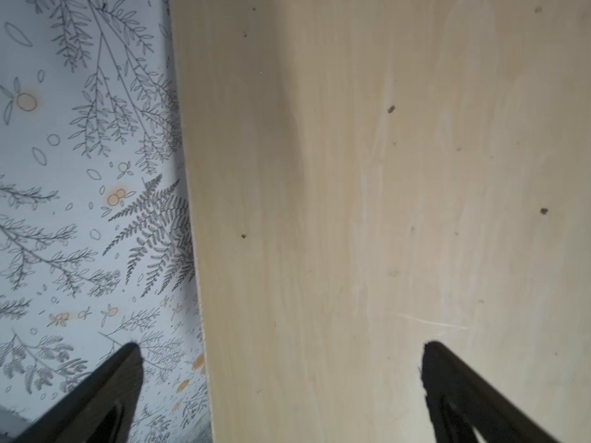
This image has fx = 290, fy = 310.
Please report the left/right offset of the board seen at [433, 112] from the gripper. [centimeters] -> right 7.8 cm
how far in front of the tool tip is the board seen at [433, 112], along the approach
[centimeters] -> 8.6 cm
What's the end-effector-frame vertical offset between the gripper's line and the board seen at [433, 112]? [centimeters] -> up 5.5 cm
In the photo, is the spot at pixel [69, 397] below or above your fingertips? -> below
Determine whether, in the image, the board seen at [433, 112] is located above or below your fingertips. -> above
